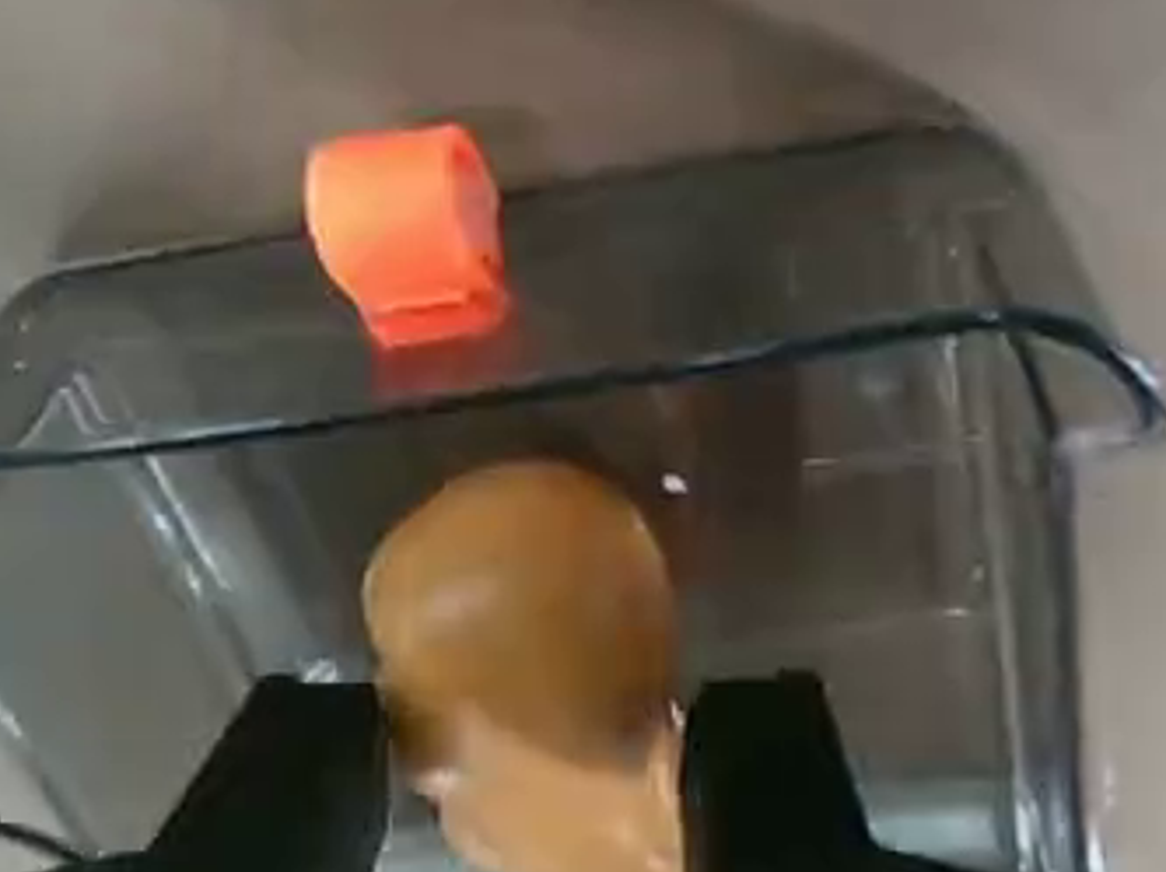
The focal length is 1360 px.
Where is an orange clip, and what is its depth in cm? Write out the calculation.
Location: (400, 204)
Edge pixels: (393, 130), (417, 342)
Size in the image = √((417 − 393)² + (342 − 130)²) = 213 px
True size ≈ 2.1 cm
Depth = focal length × true size / size in the image = 1360 × 2.1 / 213 = 13.4 cm
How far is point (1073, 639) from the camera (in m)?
0.20
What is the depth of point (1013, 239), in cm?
13.8
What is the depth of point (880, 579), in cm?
19.0
